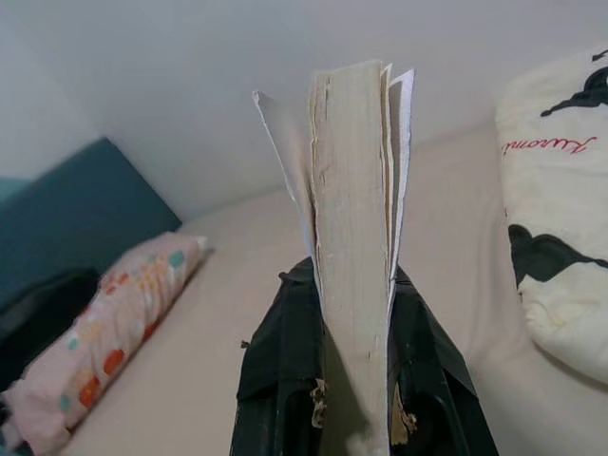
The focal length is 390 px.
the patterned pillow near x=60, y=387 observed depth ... 33.9 inches
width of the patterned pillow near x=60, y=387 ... 6.2 inches
